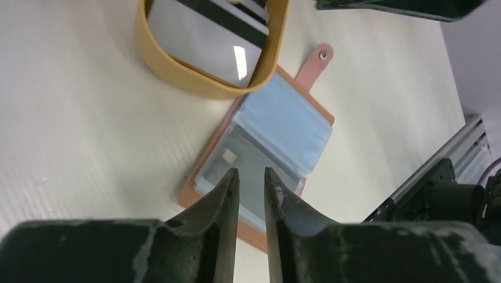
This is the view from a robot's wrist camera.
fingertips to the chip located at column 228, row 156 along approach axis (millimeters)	46
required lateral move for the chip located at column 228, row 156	left
